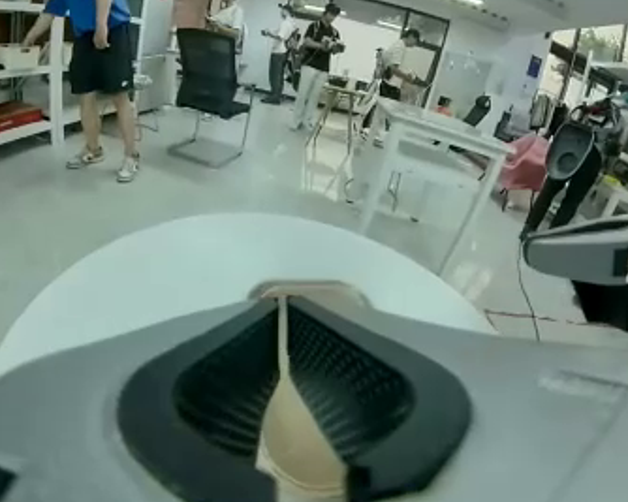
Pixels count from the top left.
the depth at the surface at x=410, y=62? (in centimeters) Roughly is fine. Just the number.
441
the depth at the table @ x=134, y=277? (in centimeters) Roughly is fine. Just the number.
27
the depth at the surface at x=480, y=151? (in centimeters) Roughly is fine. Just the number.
109
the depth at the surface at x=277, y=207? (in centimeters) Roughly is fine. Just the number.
174
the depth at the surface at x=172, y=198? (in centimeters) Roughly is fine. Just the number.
148
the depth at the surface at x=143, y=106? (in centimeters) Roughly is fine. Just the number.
227
